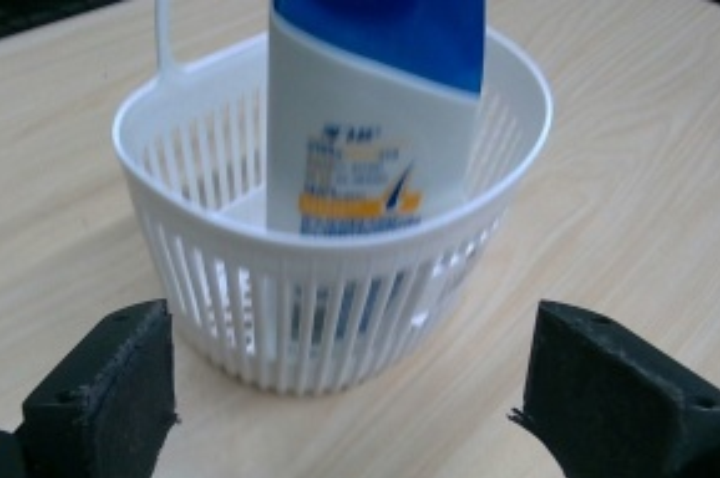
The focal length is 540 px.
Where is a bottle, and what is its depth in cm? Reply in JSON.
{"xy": [374, 68], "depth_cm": 13.6}
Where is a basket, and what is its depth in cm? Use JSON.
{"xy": [305, 309], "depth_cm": 17.3}
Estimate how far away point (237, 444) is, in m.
0.215
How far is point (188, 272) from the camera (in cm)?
17.9
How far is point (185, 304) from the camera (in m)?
0.199
